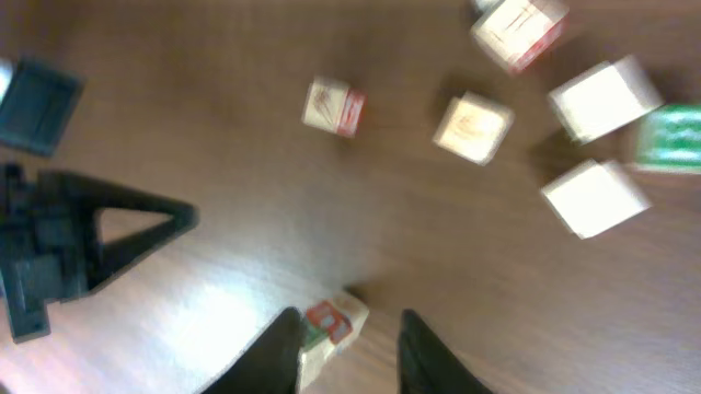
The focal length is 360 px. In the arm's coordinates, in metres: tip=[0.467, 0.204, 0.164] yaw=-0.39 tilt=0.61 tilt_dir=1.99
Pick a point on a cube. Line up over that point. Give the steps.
Cube: at (595, 198)
Going straight down, the gripper lands at: (460, 240)
Error right in the image ≈ 0.075 m
Error up in the image ≈ 0.032 m
Image right, in the arm's axes = (cos(yaw), sin(yaw)) = (cos(-0.39), sin(-0.39)) = (0.925, -0.380)
Image up, in the arm's axes = (-sin(yaw), cos(yaw)) = (0.380, 0.925)
Move = error right × image right + error up × image up = 0.075 × (0.925, -0.380) + 0.032 × (0.380, 0.925) = (0.082, 0.001) m
Target = tip + move = (0.467, 0.204) + (0.082, 0.001) = (0.549, 0.205) m
Length of the move = √(0.082² + 0.001²) = 0.082 m
Lined up already (within 0.02 m)? 0.082 ≥ 0.02, so no
